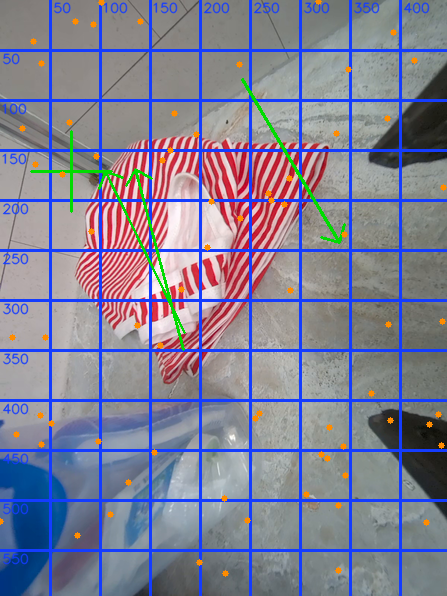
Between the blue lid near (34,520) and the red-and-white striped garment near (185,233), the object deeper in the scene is the red-and-white striped garment.
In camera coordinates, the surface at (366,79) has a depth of 175 mm.
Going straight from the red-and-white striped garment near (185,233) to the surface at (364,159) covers 147 mm.
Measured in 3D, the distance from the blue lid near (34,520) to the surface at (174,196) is 230 mm.
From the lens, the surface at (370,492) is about 133 mm away.
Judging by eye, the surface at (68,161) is 405 mm from the camera.
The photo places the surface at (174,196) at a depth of 241 mm.
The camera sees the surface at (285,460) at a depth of 162 mm.
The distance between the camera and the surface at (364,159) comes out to 165 mm.
